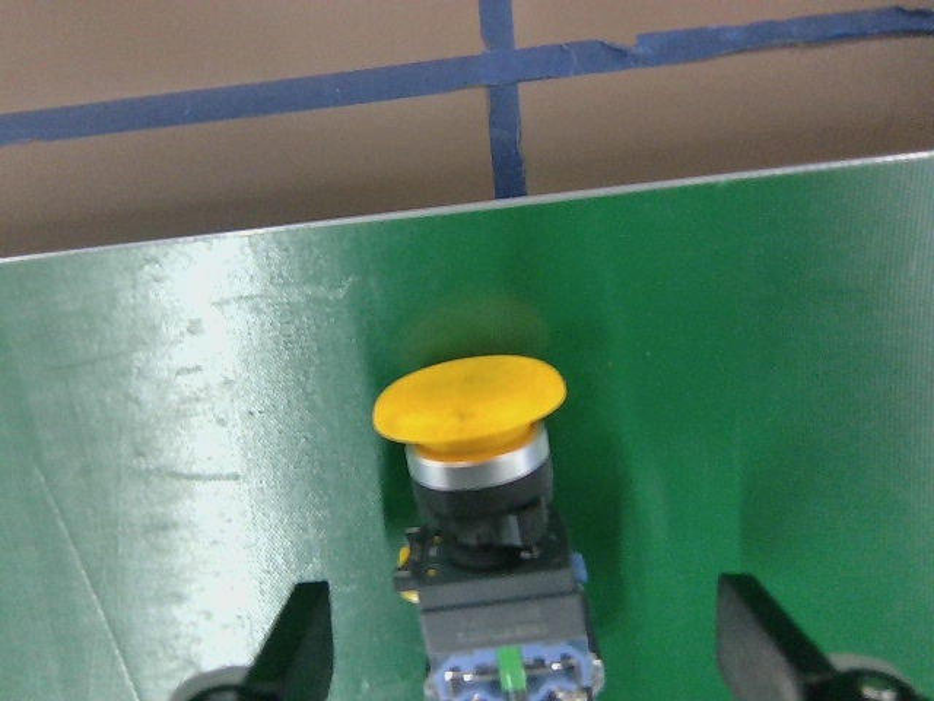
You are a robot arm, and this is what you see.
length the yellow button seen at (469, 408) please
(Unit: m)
approximately 0.043m
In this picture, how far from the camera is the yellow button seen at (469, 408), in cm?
approximately 14.4cm
